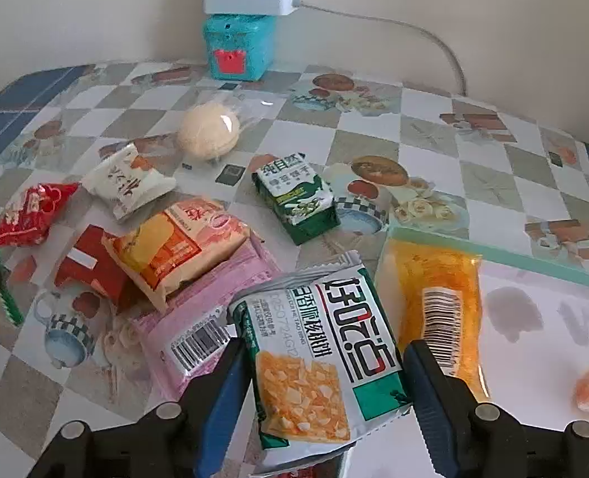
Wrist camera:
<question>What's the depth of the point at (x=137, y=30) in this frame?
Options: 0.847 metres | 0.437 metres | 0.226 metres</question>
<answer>0.437 metres</answer>
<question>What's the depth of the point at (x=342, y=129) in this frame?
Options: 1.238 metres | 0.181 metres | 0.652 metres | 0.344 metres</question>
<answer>0.344 metres</answer>
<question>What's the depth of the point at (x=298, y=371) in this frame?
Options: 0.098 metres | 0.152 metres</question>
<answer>0.098 metres</answer>
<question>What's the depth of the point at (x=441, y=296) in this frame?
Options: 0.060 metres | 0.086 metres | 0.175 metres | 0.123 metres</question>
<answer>0.175 metres</answer>
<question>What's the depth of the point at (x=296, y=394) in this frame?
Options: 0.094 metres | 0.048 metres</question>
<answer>0.094 metres</answer>
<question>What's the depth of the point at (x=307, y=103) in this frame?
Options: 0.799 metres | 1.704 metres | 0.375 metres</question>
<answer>0.375 metres</answer>
